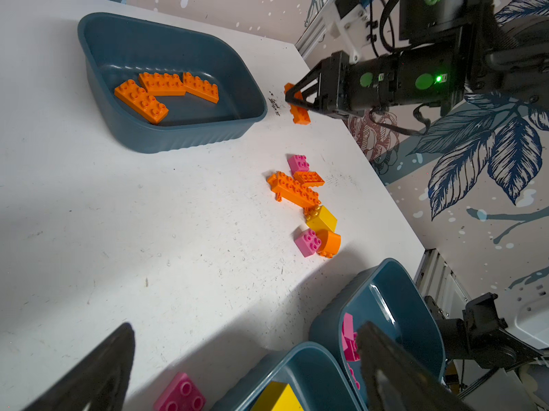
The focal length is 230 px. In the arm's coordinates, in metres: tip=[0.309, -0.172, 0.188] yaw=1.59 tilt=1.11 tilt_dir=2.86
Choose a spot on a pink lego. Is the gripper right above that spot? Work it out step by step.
Pink lego: at (182, 397)
Spot straight below the gripper: (149, 348)
Offset right in the image ≈ 0.031 m
Offset up in the image ≈ -0.035 m
Image right, in the arm's axes = (cos(yaw), sin(yaw)) = (cos(1.59), sin(1.59)) = (-0.019, 1.000)
Image up, in the arm's axes = (-sin(yaw), cos(yaw)) = (-1.000, -0.019)
Move = offset right × image right + offset up × image up = 0.031 × (-0.019, 1.000) + (-0.035) × (-1.000, -0.019) = (0.034, 0.032) m
New position = tip + move = (0.309, -0.172) + (0.034, 0.032) = (0.343, -0.140) m
Distance to move = √(0.034² + 0.032²) = 0.047 m
Lined up (within 0.02 m)? 0.047 ≥ 0.02, so no
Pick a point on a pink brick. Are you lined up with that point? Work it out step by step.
Pink brick: at (298, 163)
Spot straight below the gripper: (149, 348)
Offset right in the image ≈ 0.213 m
Offset up in the image ≈ 0.287 m
Image right, in the arm's axes = (cos(yaw), sin(yaw)) = (cos(1.59), sin(1.59)) = (-0.019, 1.000)
Image up, in the arm's axes = (-sin(yaw), cos(yaw)) = (-1.000, -0.019)
Move = offset right × image right + offset up × image up = 0.213 × (-0.019, 1.000) + 0.287 × (-1.000, -0.019) = (-0.291, 0.208) m
New position = tip + move = (0.309, -0.172) + (-0.291, 0.208) = (0.018, 0.036) m
Distance to move = √((-0.291)² + 0.208²) = 0.358 m
Lined up (within 0.02 m)? 0.358 ≥ 0.02, so no
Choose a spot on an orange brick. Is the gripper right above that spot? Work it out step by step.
Orange brick: at (129, 91)
Spot straight below the gripper: (149, 348)
Offset right in the image ≈ -0.088 m
Offset up in the image ≈ 0.279 m
Image right, in the arm's axes = (cos(yaw), sin(yaw)) = (cos(1.59), sin(1.59)) = (-0.019, 1.000)
Image up, in the arm's axes = (-sin(yaw), cos(yaw)) = (-1.000, -0.019)
Move = offset right × image right + offset up × image up = -0.088 × (-0.019, 1.000) + 0.279 × (-1.000, -0.019) = (-0.277, -0.093) m
New position = tip + move = (0.309, -0.172) + (-0.277, -0.093) = (0.032, -0.265) m
Distance to move = √((-0.277)² + (-0.093)²) = 0.292 m
Lined up (within 0.02 m)? 0.292 ≥ 0.02, so no
